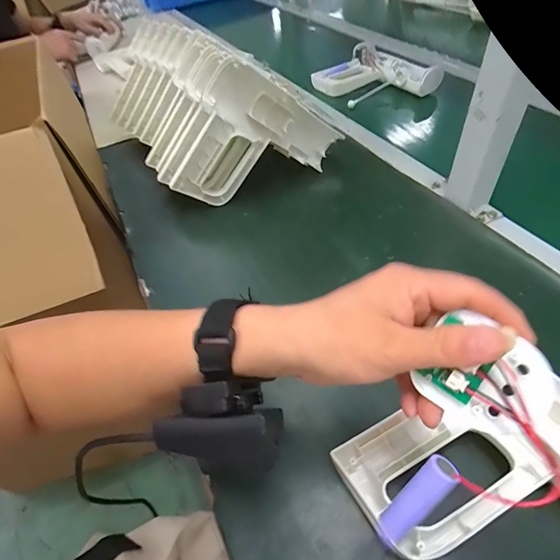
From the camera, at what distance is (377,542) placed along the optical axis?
250mm

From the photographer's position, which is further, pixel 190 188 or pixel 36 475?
pixel 36 475

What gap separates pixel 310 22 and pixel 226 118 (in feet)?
7.316

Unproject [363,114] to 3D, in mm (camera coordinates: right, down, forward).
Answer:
(172, -342, 731)

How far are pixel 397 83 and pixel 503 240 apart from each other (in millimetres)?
481

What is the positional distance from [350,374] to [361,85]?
0.766 m

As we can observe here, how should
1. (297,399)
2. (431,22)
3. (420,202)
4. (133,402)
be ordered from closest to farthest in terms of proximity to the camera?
(133,402), (297,399), (420,202), (431,22)

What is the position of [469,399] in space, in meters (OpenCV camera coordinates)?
(0.091, 0.058, 0.170)

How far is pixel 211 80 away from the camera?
0.449 metres

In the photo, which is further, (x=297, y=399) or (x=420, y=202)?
(x=420, y=202)

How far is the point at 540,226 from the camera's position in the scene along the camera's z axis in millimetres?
516

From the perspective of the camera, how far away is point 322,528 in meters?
0.260

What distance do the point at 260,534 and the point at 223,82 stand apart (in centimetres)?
48.4

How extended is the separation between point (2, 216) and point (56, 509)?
85.1cm

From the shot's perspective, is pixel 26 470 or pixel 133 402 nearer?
pixel 133 402

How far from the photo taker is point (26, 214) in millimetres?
497

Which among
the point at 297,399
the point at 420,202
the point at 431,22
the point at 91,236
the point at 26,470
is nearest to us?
the point at 297,399

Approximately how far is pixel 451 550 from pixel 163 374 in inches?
8.94

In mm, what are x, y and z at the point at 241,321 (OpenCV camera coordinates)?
(-22, 24, 208)

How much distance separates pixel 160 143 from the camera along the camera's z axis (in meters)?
0.539

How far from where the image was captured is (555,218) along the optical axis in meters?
0.505

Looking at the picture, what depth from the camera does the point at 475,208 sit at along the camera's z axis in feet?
1.504

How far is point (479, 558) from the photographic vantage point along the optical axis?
0.239 m
